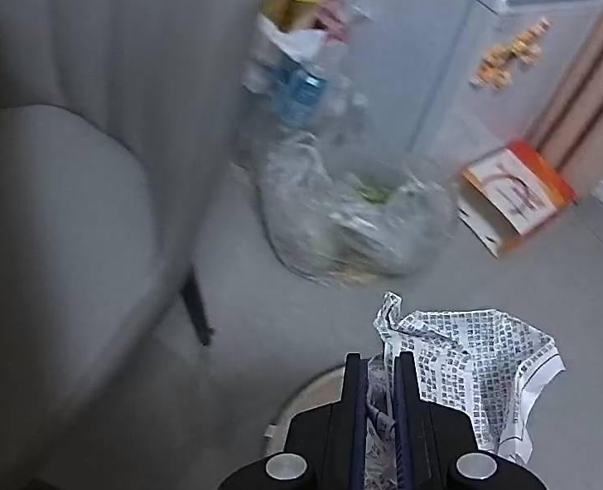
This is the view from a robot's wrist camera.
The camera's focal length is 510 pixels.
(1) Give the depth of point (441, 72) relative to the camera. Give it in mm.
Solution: 872 mm
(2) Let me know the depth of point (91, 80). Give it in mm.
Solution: 562 mm
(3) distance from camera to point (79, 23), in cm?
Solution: 51.5 cm
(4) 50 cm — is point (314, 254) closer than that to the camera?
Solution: no
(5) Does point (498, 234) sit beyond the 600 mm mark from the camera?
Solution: yes
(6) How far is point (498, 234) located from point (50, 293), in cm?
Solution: 97.1 cm
